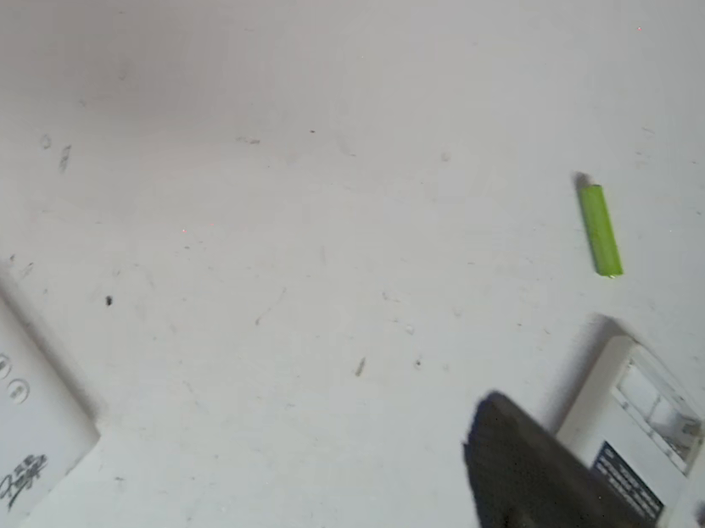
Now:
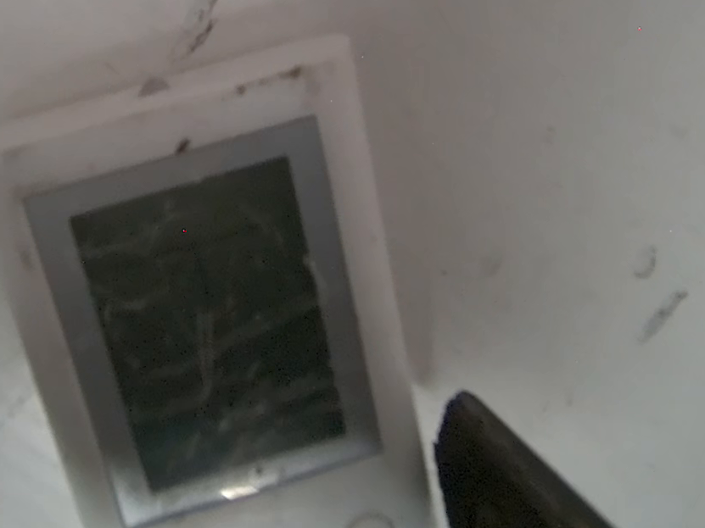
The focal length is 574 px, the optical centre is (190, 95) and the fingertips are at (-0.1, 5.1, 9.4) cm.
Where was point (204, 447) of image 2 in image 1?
out of view
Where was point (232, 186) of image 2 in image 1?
out of view
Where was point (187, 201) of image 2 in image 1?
out of view
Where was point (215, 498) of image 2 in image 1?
out of view
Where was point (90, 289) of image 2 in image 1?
out of view
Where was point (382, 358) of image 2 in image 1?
out of view
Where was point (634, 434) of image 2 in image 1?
[79, 211]
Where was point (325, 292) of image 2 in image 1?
out of view
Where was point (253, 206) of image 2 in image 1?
out of view
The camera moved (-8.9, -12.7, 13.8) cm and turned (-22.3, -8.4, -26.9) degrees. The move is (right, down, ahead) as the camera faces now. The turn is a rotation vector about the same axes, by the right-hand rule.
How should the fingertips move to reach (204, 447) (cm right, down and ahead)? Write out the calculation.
Same point in image 1: out of view, so can't triangulate
Depth by eye ≈ 8.4 cm
Right of the camera ≈ 0.2 cm
Down from the camera ≈ 4.8 cm
From the fingertips = (right, down, depth) - fingertips = (0.2, 4.8, 8.4) - (-0.1, 5.1, 9.4) = (0.3, -0.3, -1.0) cm
If I closed now, would that point be between the fingertips? yes
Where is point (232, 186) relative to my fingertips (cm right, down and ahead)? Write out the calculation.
Same point in image 1: out of view, so can't triangulate
Depth by eye ≈ 7.7 cm
Right of the camera = (x - centre x) * depth / focal length = (232 - 190) * 7.7 / 574 = 0.6 cm
Down from the camera = (y - centre y) * depth / focal length = (186 - 95) * 7.7 / 574 = 1.2 cm
From the fingertips = (right, down, depth) - fingertips = (0.6, 1.2, 7.7) - (-0.1, 5.1, 9.4) = (0.7, -3.9, -1.7) cm
If I closed now, would that point be between the fingertips? no
